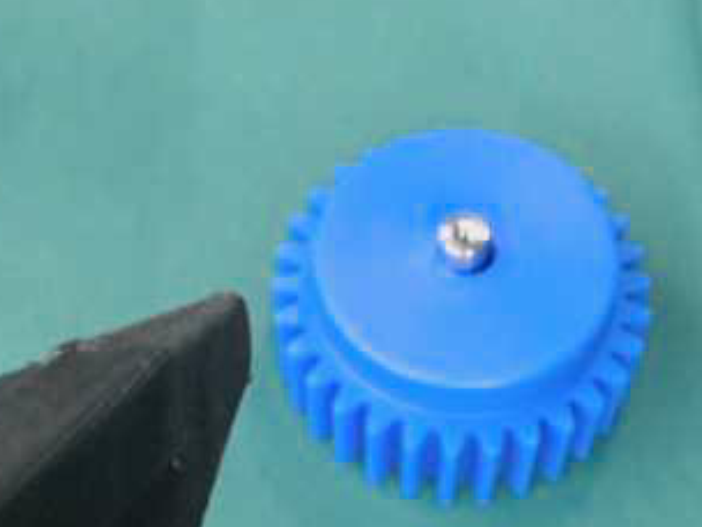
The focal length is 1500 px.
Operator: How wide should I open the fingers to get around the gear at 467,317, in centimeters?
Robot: 9.0 centimeters.
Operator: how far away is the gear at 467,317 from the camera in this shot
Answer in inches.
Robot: 13.5 inches.
